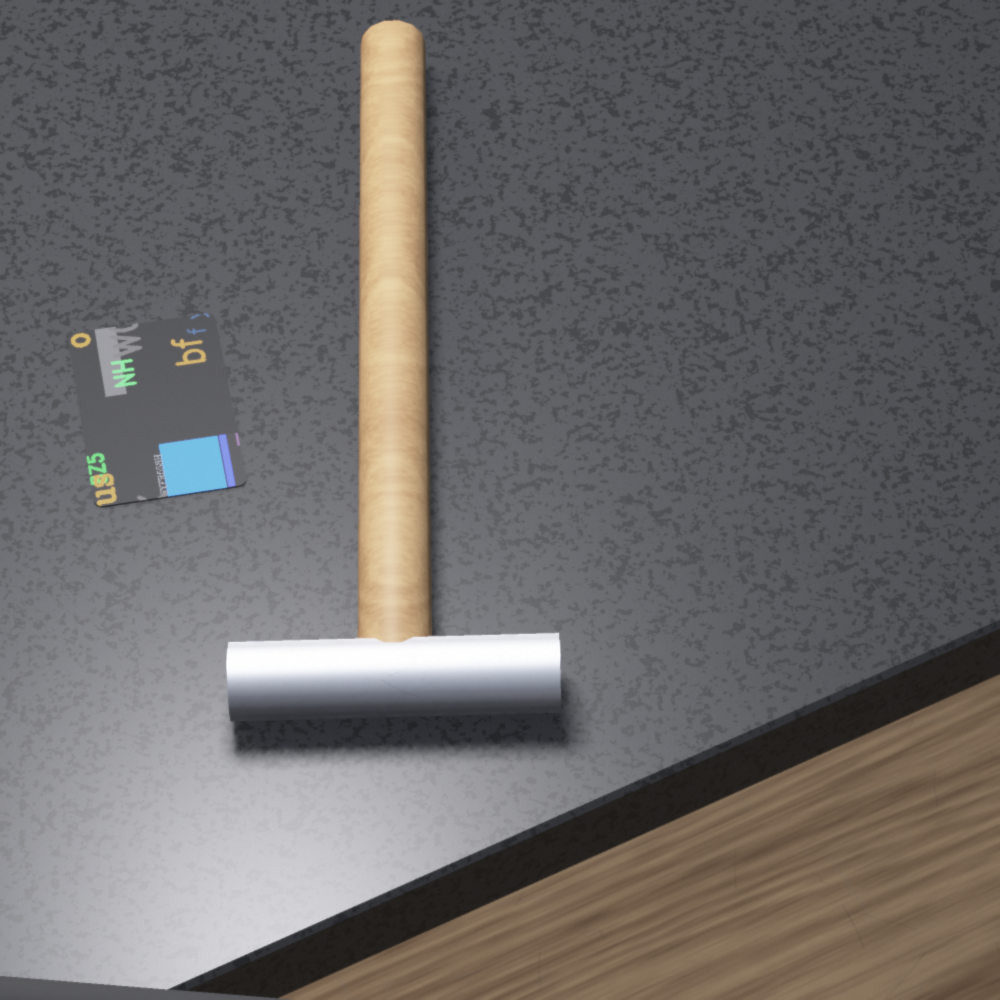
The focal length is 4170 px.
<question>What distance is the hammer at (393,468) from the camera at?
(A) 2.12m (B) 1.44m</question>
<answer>(B)</answer>
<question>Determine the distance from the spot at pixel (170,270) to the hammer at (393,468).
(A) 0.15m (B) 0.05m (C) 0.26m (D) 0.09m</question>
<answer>(A)</answer>
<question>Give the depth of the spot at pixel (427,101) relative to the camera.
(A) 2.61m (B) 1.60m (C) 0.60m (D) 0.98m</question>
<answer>(B)</answer>
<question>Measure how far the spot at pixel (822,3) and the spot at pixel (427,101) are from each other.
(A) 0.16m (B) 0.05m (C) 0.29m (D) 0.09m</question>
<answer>(A)</answer>
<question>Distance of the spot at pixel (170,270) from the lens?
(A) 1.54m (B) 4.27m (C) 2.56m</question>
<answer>(A)</answer>
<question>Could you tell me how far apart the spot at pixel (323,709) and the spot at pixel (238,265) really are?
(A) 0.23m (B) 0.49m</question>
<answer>(A)</answer>
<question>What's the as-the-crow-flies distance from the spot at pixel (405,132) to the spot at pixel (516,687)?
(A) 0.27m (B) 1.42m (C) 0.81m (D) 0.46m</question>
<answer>(A)</answer>
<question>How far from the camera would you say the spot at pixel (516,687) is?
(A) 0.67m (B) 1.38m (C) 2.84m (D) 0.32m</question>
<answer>(B)</answer>
